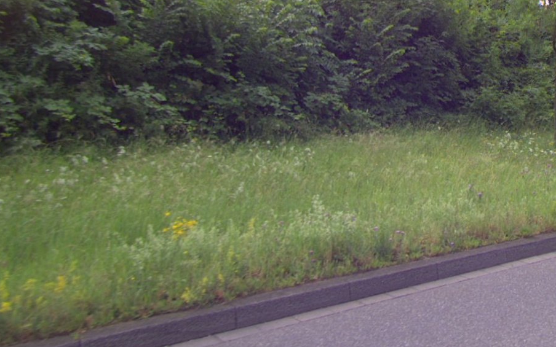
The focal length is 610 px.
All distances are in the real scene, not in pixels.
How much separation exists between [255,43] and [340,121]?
236 centimetres

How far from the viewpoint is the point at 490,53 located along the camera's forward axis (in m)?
18.0

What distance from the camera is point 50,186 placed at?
7.35m

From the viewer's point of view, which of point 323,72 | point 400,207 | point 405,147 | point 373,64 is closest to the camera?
point 400,207

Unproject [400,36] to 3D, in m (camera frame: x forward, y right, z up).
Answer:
(15.90, 3.25, 3.53)

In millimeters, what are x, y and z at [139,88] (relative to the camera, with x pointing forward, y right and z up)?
(11035, -2350, 1445)

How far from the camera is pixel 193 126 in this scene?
34.5 feet

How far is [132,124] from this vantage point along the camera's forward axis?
10.6 metres

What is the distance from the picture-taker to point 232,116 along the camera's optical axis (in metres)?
11.1

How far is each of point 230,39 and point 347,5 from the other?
3.92 m

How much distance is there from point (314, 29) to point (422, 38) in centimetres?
376

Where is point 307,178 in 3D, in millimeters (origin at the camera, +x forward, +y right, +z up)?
(8928, 436, -70)

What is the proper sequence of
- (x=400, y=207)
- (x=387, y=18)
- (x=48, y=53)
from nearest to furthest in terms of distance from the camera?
1. (x=400, y=207)
2. (x=48, y=53)
3. (x=387, y=18)

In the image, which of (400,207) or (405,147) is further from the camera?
(405,147)

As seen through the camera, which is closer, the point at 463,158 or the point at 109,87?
the point at 109,87

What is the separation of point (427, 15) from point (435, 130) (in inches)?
123

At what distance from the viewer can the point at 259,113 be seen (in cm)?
1019

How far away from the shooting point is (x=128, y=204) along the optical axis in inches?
237

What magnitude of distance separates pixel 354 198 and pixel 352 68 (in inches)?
263

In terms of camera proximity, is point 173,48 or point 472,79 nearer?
point 173,48

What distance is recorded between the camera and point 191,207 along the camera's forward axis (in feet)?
23.3

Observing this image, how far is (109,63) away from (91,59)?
0.39 meters

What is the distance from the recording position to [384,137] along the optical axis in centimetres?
1227
